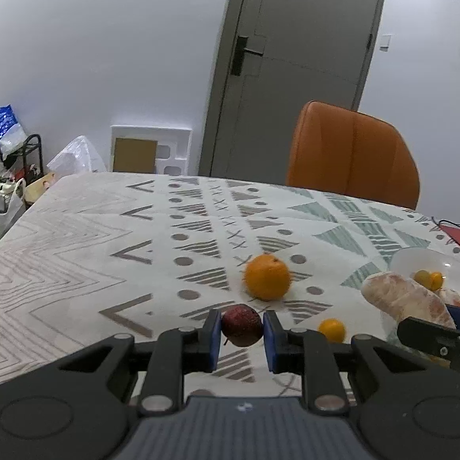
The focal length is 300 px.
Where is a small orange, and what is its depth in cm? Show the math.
Location: (267, 278)
Edge pixels: (258, 255), (275, 299)
Span in pixels = √((275 − 258)² + (299 − 255)²) = 47 px
True span ≈ 4.2 cm
Depth = focal length × true span ÷ span in pixels = 300 × 4.2 ÷ 47 = 26.8 cm
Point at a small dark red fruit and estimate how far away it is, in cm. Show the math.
Location: (241, 325)
Edge pixels: (227, 338), (256, 312)
Span in pixels = √((256 − 227)² + (338 − 312)²) = 39 px
True span ≈ 1.8 cm
Depth = focal length × true span ÷ span in pixels = 300 × 1.8 ÷ 39 = 13.8 cm
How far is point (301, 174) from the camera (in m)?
0.680
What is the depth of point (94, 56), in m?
1.190
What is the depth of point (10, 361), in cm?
15.0
